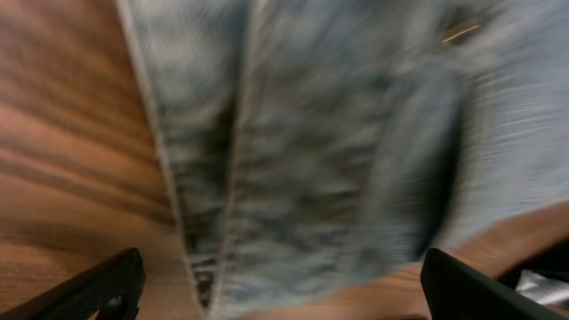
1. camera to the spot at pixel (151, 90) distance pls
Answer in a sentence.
Seen from the camera, the spot at pixel (151, 90) lies at a depth of 6.8 centimetres.
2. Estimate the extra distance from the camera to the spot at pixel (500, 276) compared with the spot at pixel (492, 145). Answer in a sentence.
The extra depth of the spot at pixel (500, 276) over the spot at pixel (492, 145) is 29.5 centimetres.
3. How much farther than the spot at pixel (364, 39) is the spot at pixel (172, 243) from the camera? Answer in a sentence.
The camera's distance to the spot at pixel (172, 243) is greater than its distance to the spot at pixel (364, 39) by 3.6 centimetres.
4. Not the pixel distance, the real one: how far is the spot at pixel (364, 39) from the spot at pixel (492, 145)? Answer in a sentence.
The actual distance between the spot at pixel (364, 39) and the spot at pixel (492, 145) is close to 10.6 centimetres.
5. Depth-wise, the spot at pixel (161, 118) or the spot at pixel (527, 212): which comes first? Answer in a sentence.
Between the spot at pixel (161, 118) and the spot at pixel (527, 212), the one that comes first in depth is the spot at pixel (161, 118).
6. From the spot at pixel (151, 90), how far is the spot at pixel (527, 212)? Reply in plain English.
Straight-line distance, the spot at pixel (151, 90) to the spot at pixel (527, 212): 30.7 centimetres.
